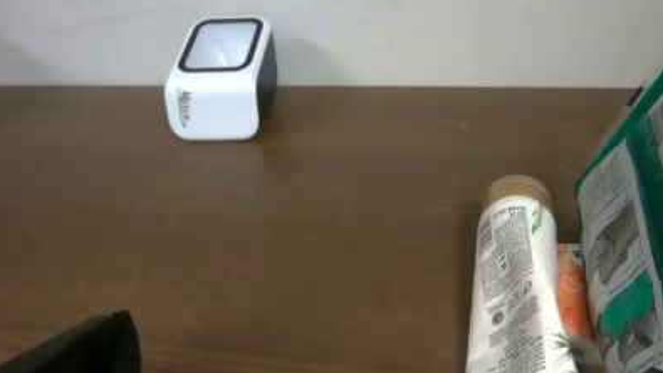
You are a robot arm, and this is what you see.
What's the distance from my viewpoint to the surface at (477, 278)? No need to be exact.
31 centimeters

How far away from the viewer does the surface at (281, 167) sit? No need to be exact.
49 centimeters

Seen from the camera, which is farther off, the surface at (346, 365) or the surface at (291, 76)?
the surface at (291, 76)

